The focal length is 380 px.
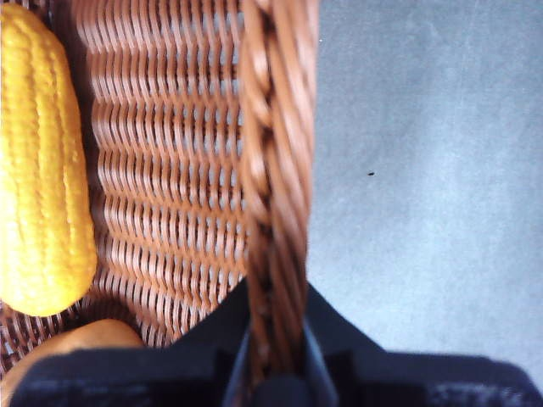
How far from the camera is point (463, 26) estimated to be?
31.6 cm

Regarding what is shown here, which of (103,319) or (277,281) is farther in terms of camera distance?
(103,319)

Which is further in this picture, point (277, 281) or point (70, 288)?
point (70, 288)

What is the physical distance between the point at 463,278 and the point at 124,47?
1.030ft

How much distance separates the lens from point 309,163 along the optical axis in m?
0.085

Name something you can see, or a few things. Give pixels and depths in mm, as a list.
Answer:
- yellow corn (43, 170): 186 mm

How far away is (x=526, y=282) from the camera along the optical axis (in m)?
0.332

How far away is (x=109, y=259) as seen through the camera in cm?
20.7

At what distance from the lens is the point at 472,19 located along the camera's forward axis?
0.315 m

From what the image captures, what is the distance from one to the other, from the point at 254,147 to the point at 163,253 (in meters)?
0.121

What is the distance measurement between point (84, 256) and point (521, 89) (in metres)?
0.346

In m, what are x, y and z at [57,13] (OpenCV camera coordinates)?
(-0.117, -0.100, 0.202)

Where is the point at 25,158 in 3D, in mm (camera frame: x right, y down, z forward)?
(-120, -21, 181)

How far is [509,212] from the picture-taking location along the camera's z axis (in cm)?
32.8

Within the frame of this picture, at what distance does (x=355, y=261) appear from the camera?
34.2 centimetres

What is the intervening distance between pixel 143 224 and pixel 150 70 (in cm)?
7.4

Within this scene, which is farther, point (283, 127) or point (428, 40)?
point (428, 40)

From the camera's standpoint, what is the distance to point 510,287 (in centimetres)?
33.3
